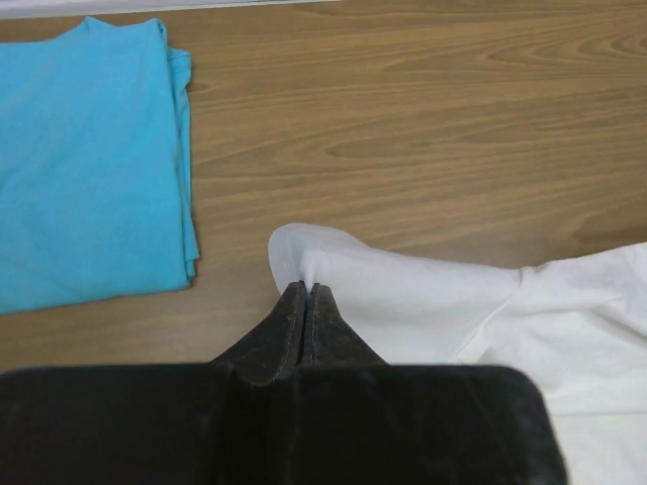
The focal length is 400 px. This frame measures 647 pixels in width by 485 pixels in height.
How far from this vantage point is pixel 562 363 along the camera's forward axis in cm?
28.7

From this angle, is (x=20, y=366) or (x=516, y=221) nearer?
(x=20, y=366)

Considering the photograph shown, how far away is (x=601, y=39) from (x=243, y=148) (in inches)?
13.73

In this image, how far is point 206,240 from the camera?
0.979 feet

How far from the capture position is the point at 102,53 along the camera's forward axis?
0.978 feet

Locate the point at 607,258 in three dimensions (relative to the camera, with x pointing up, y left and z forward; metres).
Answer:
(-0.007, -0.208, 0.290)

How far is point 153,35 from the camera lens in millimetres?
295

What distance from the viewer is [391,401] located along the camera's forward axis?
32 mm

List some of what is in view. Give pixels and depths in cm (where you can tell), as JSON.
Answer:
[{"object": "white cloth", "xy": [404, 293]}, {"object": "turquoise-blue t-shirt", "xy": [86, 162], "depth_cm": 28.5}]

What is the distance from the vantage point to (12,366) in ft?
0.884

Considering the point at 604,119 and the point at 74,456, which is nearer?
the point at 74,456

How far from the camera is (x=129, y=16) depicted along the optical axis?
32.4 cm

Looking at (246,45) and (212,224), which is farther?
(246,45)

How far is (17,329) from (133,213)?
11.4cm

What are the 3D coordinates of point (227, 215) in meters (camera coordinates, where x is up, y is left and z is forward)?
(0.025, 0.075, 0.303)

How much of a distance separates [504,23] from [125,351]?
0.424 metres

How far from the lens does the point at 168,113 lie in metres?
0.293

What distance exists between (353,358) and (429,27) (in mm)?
361
